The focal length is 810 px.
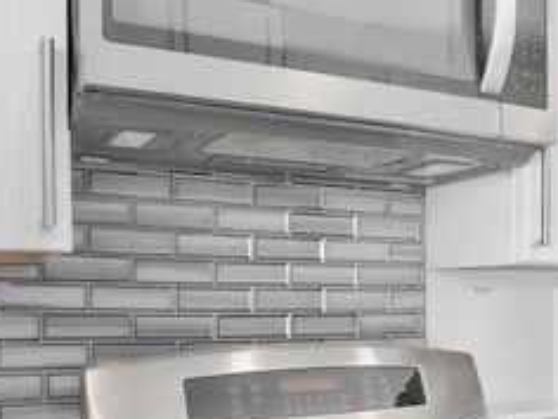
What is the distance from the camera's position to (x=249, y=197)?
162 cm

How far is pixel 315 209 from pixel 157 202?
0.33m

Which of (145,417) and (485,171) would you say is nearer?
(145,417)

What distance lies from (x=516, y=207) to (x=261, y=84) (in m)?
0.60

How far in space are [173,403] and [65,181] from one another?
1.40 feet

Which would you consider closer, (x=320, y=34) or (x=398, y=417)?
(x=320, y=34)

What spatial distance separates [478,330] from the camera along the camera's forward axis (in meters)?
1.81

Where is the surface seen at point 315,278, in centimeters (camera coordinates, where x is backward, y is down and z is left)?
(-166, 14, -8)

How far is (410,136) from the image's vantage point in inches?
53.4

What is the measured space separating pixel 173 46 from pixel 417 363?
0.79 meters

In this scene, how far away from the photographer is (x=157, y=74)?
1.16 metres

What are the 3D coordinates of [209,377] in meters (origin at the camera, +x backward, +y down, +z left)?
(-1.41, 0.29, 0.12)

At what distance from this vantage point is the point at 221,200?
1592mm

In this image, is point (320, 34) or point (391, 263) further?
point (391, 263)

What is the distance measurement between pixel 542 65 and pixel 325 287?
0.61 meters

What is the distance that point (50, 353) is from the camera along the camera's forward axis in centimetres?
143

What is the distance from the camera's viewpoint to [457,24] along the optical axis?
1374 mm

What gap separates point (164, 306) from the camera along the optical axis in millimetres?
1519

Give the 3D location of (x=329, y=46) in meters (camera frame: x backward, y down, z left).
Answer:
(-1.28, -0.25, -0.08)

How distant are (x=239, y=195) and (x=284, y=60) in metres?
0.43

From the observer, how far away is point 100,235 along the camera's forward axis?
1.49 metres
